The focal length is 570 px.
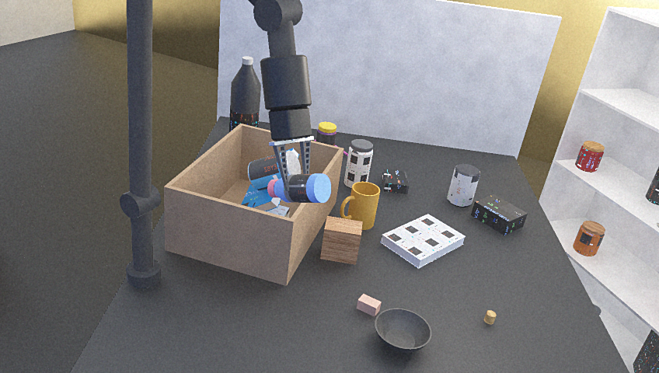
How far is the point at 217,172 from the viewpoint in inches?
58.11

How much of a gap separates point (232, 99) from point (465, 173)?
0.706 m

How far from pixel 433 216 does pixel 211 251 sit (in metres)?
0.647

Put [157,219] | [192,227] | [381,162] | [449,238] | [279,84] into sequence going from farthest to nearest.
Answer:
[157,219] → [381,162] → [449,238] → [192,227] → [279,84]

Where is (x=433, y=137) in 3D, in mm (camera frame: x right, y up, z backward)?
(369, 173, -2025)

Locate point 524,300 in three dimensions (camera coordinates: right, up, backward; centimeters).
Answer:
(45.4, -26.5, -132.4)

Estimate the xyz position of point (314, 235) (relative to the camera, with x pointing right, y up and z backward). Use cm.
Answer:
(-3.8, -12.1, -142.2)

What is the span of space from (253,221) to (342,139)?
2.742ft

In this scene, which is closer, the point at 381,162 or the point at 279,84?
the point at 279,84

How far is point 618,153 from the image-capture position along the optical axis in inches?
89.06

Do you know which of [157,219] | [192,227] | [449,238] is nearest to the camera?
[192,227]

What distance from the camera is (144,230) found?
114.1cm

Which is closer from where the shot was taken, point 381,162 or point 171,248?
point 171,248

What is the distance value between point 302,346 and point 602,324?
2.263 feet

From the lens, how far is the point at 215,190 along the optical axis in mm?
1497

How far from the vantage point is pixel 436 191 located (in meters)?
1.735

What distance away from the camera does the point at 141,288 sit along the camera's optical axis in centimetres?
119.6

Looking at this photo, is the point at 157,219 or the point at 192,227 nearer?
the point at 192,227

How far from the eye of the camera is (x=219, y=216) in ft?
4.030

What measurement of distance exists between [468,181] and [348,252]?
0.479m

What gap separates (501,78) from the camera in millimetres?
1909

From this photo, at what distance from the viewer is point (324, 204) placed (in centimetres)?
145.1

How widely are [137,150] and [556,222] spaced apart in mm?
1867
